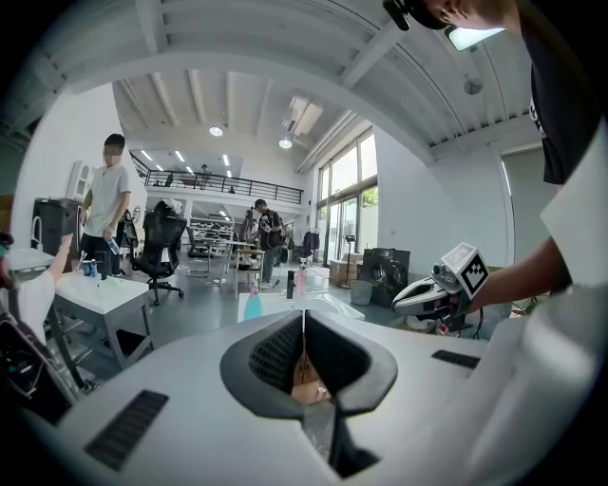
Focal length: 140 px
Which has more distance from the camera: the surface at (x=403, y=281) or the surface at (x=318, y=185)? -> The surface at (x=318, y=185).
Say the depth of the surface at (x=178, y=275). -> 233 centimetres.
What's the length of the vector from the surface at (x=403, y=281) to the surface at (x=245, y=171)? -> 753 centimetres.
Any idea how far the surface at (x=408, y=154) is from the surface at (x=178, y=275)? -> 534 centimetres.
the depth at the surface at (x=408, y=154)? -> 235 centimetres.
dist the surface at (x=391, y=233) to the surface at (x=318, y=185)? -> 491 centimetres.
The surface at (x=391, y=233) — depth? -> 282 centimetres.
